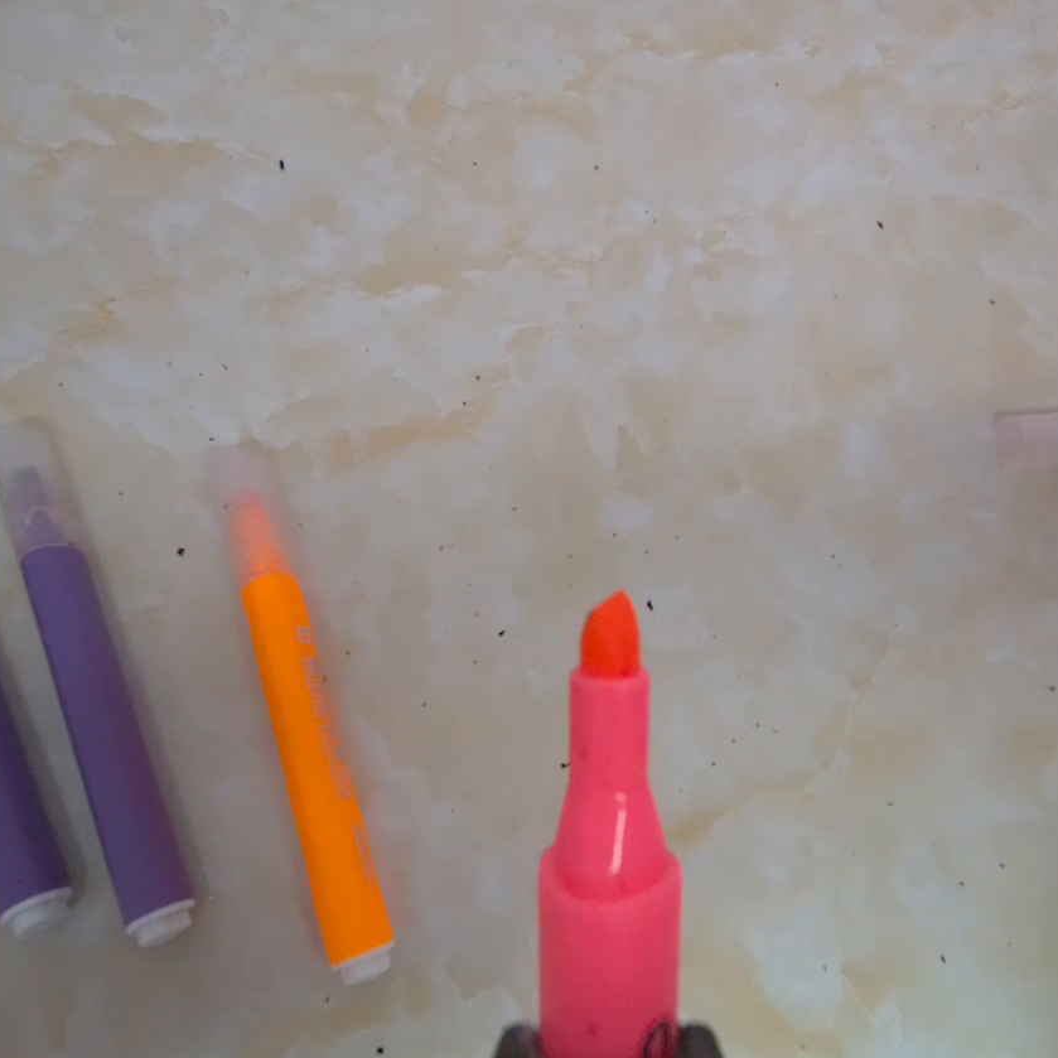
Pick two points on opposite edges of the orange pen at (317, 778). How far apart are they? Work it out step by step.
True size ~ 14.1 cm
Opposite edges: (233, 448), (368, 977)
Size in the image = sqrt((368 - 233)**2 + (977 - 448)**2) = 546 px
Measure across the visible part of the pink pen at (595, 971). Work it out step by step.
True size ~ 1.3 cm
Opposite edges: (540, 971), (677, 971)
Size in the image = 677 - 540 = 137 px
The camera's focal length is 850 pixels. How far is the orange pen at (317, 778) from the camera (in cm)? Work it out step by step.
Depth = focal length * true size / size in the image = 850 * 14.1 / 546 = 22.0 cm
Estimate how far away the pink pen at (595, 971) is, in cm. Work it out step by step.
Depth = focal length * true size / size in the image = 850 * 1.3 / 137 = 8.1 cm
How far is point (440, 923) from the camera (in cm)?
21.6
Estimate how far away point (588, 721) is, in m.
0.081
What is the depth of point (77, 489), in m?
0.238
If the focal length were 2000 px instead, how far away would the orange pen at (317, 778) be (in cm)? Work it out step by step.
Depth = focal length * true size / size in the image = 2000 * 14.1 / 546 = 51.6 cm
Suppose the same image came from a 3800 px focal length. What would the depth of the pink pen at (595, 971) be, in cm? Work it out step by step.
Depth = focal length * true size / size in the image = 3800 * 1.3 / 137 = 36.1 cm
